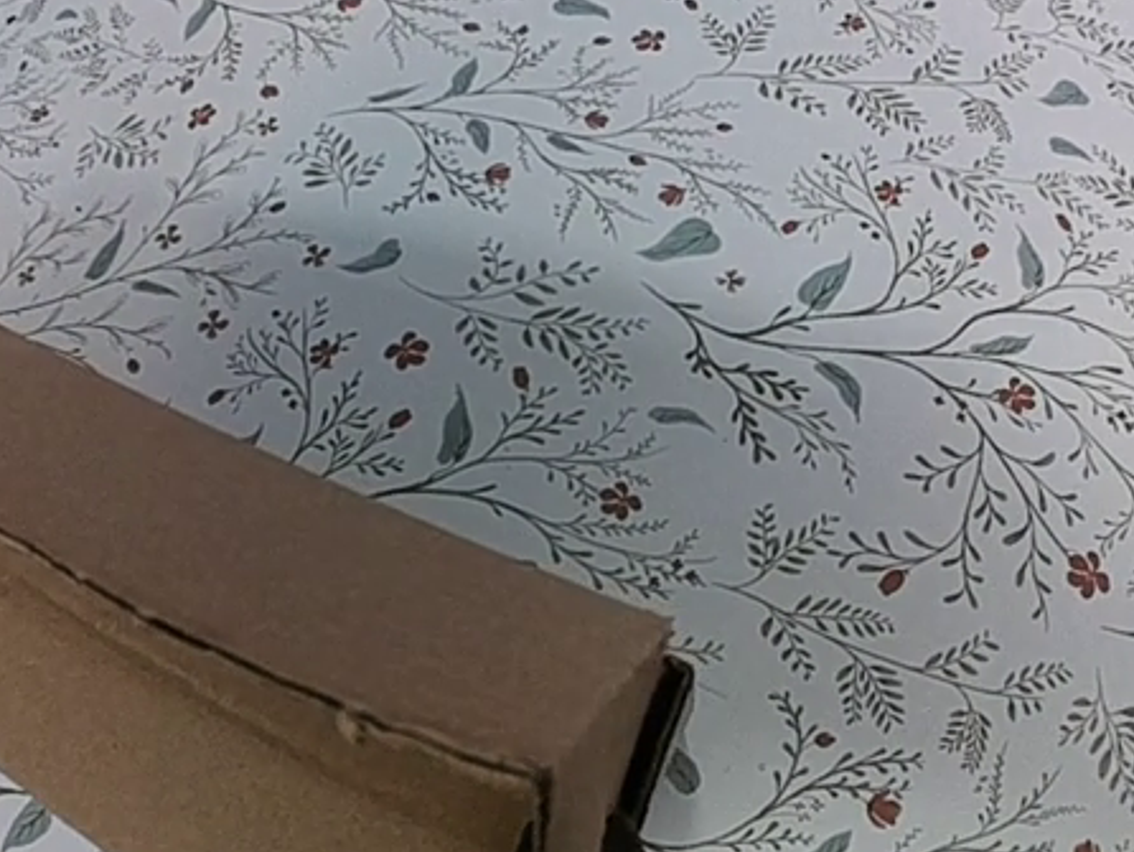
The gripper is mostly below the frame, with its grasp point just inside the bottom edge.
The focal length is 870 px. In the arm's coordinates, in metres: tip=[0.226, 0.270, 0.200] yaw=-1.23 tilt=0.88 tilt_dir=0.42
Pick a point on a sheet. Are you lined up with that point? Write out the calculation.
Sheet: pixel (832, 253)
Where the gripper would land, going straight down: (630, 810)
Offset right in the picture ≈ 0.094 m
Offset up in the picture ≈ 0.211 m
Picture right, in the arm's axes = (cos(yaw), sin(yaw)) = (cos(-1.23), sin(-1.23)) = (0.334, -0.942)
Picture up, in the arm's axes = (-sin(yaw), cos(yaw)) = (0.942, 0.334)
Move = offset right * picture right + offset up * picture up = 0.094 * (0.334, -0.942) + 0.211 * (0.942, 0.334) = (0.230, -0.018) m
New position = tip + move = (0.226, 0.270) + (0.230, -0.018) = (0.456, 0.252) m
Length of the move = sqrt(0.230^2 + (-0.018)^2) = 0.231 m
Lined up (within 0.02 m)? 0.231 >= 0.02, so no
